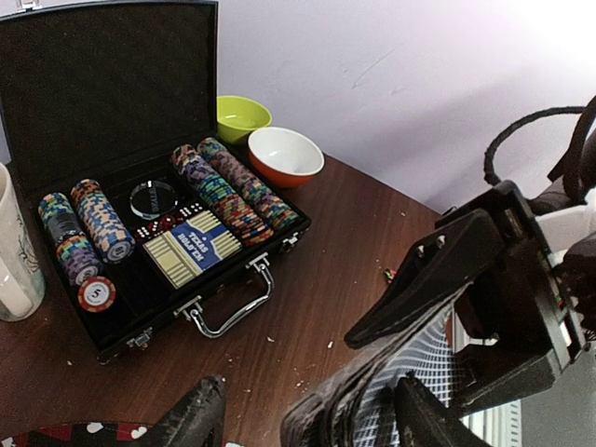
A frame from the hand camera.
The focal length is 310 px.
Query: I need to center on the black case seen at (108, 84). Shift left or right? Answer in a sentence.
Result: To grasp the black case, the jaws have to slide left.
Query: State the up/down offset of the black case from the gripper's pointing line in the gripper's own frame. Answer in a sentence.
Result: To bring the jaws onto the black case vertically in the wrist view, the gripper should travel 0.124 meters up.
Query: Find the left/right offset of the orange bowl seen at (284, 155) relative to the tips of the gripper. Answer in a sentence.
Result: The sideways correction needed to align the end effector with the orange bowl is 0.044 meters to the left.
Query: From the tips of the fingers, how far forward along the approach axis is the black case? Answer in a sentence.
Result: The approach-axis offset between the TCP and the black case is 0.272 meters.
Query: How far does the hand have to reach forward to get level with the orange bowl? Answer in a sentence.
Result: Ignoring sideways offset, the orange bowl is ahead of the fingertips along the gripper's pointing direction by 0.429 meters.
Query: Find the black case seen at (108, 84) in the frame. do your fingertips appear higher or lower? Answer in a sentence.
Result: In the frame, the fingertips appear lower than the black case seen at (108, 84).
